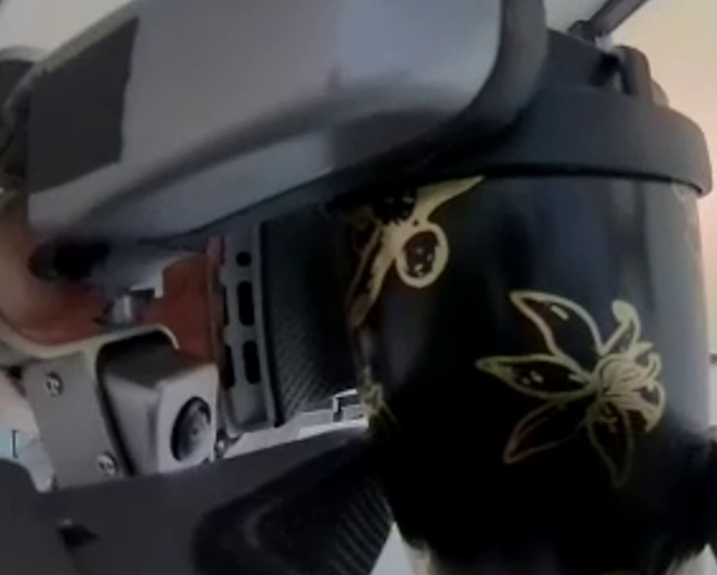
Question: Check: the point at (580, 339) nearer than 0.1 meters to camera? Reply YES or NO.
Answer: YES.

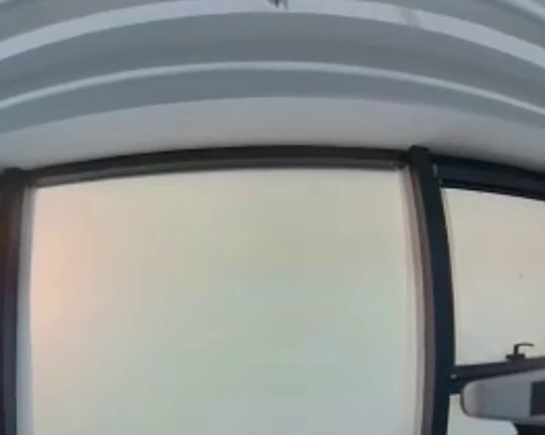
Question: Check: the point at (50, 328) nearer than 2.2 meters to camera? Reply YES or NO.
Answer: YES.

